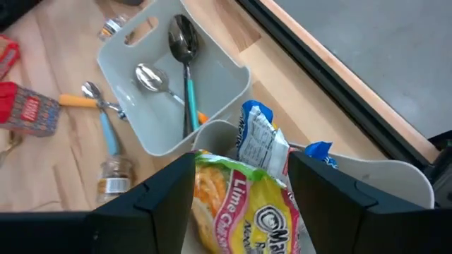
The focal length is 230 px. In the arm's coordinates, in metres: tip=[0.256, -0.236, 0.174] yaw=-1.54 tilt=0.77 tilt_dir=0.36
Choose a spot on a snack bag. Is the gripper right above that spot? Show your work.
Snack bag: at (247, 214)
Going straight down, the gripper lands at: (266, 180)
Gap right in the image ≈ -0.018 m
Gap up in the image ≈ -0.023 m
Image right, in the arm's axes = (cos(yaw), sin(yaw)) = (cos(-1.54), sin(-1.54)) = (0.031, -1.000)
Image up, in the arm's axes = (-sin(yaw), cos(yaw)) = (1.000, 0.031)
Move = gap right × image right + gap up × image up = -0.018 × (0.031, -1.000) + (-0.023) × (1.000, 0.031) = (-0.024, 0.017) m
Goal = tip + move = (0.256, -0.236) + (-0.024, 0.017) = (0.232, -0.219) m
Distance to move = √((-0.024)² + 0.017²) = 0.029 m
Lined up (within 0.02 m)? 0.029 ≥ 0.02, so no
